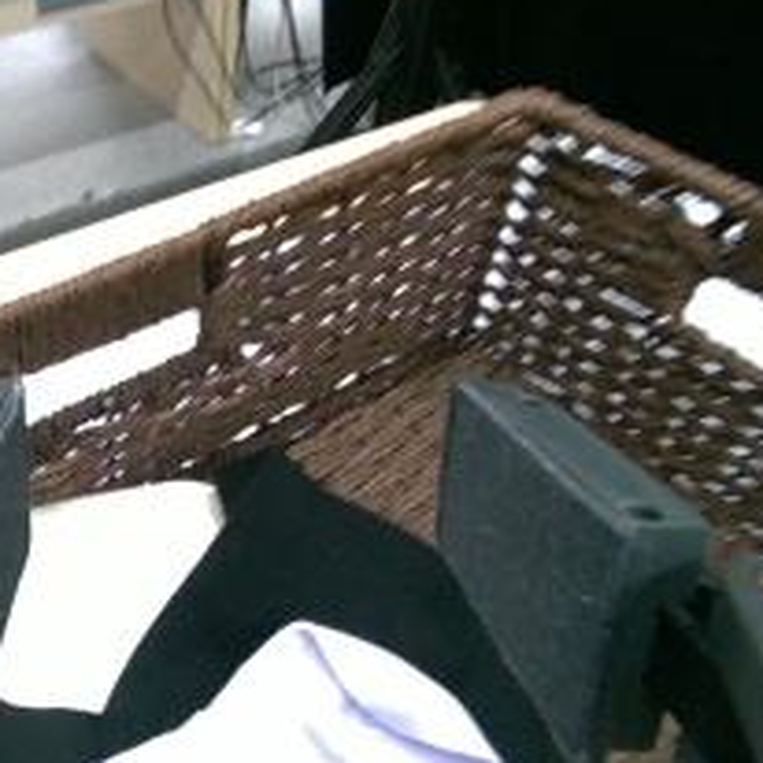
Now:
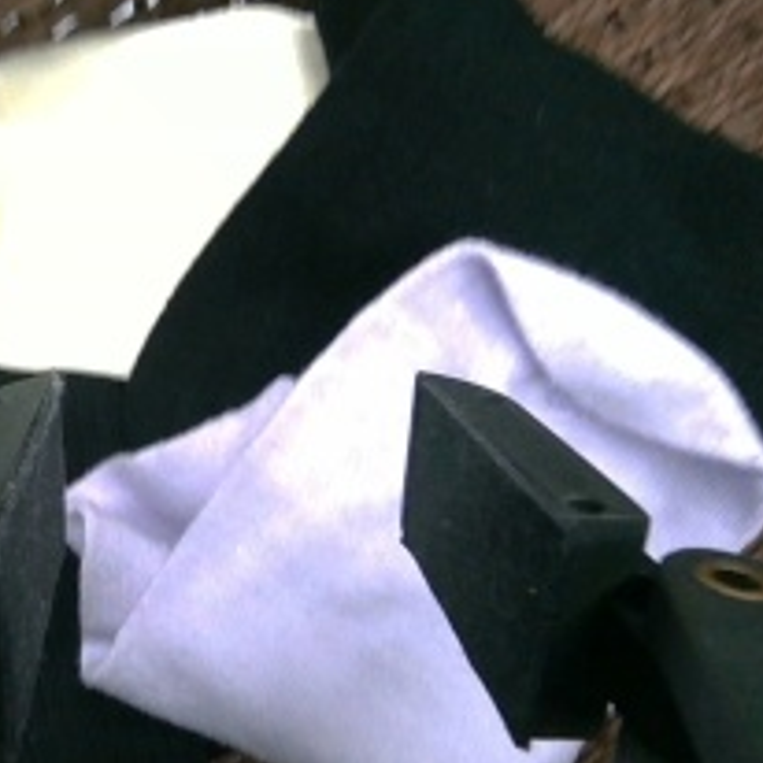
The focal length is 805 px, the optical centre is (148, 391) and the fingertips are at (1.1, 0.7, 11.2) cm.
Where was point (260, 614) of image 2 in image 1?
out of view
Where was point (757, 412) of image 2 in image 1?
[483, 726]
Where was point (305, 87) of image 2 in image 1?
[213, 525]
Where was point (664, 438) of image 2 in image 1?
[433, 743]
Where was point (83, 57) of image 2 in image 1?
[77, 509]
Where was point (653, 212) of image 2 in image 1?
[410, 605]
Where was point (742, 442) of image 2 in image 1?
[476, 741]
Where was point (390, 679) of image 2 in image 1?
out of view
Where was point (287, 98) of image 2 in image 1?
[201, 533]
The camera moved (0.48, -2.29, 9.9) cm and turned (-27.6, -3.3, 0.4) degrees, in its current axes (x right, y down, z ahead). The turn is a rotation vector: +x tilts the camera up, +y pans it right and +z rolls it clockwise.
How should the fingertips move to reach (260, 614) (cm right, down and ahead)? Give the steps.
Same point in image 1: out of view, so can't triangulate
Estimated depth ≈ 13.3 cm
Right of the camera = (x − centre x) × depth ÷ focal length = (260 − 148) × 13.3 ÷ 805 = 1.9 cm
Down from the camera = (y − centre y) × depth ÷ focal length = (614 − 391) × 13.3 ÷ 805 = 3.7 cm
Offset = (right, down, depth) − fingertips = (1.9, 3.7, 13.3) − (1.1, 0.7, 11.2) = (0.8, 3.0, 2.1) cm
Would closing now pinch that exact spot? no
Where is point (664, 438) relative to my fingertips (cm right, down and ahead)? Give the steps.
Same point in image 1: (433, 743)
Lens distortion: small
Without the rotation = (433, 743) rotated by (27.6, 3.3, -0.4) degrees = (462, 336)
Disparity in x = 462 − 664 = -202 px
Pixels from centre = 462 − 148 = 314 px
Depth = (focal length × move right − pixels from centre × move ahead) ÷ disparity = (805 × 0.48 − 314 × 9.9) ÷ (-202) = (386.4 − 3108.6) ÷ (-202) = -2722.2 ÷ (-202) = 13.5 cm
Right of the camera = (x − centre x) × depth ÷ focal length = (664 − 148) × 13.5 ÷ 805 = 8.7 cm
Down from the camera = (y − centre y) × depth ÷ focal length = (438 − 391) × 13.5 ÷ 805 = 0.8 cm
Offset = (right, down, depth) − fingertips = (8.7, 0.8, 13.5) − (1.1, 0.7, 11.2) = (7.6, 0.1, 2.3) cm
Would closing now pinch that exact spot? no
